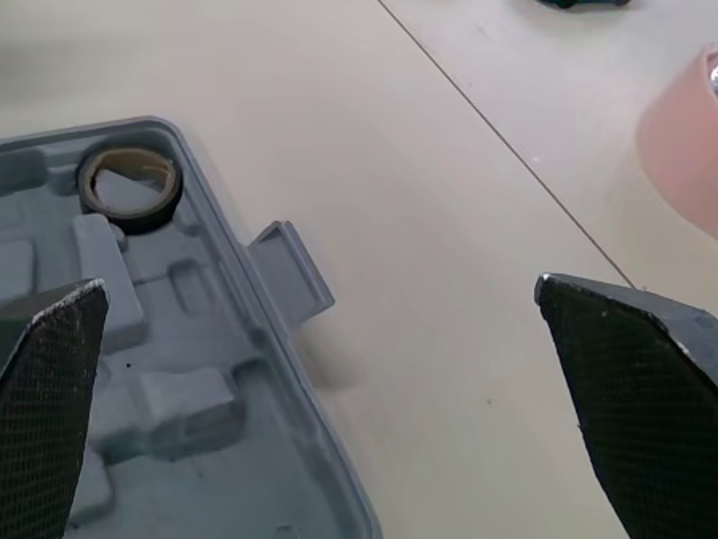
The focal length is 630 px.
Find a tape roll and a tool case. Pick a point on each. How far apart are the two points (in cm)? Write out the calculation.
Tape roll: at (135, 162), depth ≈ 27.3 cm
Tool case: at (221, 514), depth ≈ 19.7 cm
Difference in the image plane ≈ 12.8 cm
Depth difference = 27.3 − 19.7 = 7.6 cm
Distance = √(difference in the image plane² + depth difference²) = √(12.8² + 7.6²) = 14.9 cm
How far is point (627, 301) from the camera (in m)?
0.079
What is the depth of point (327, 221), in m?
0.285
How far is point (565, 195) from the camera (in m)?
0.329
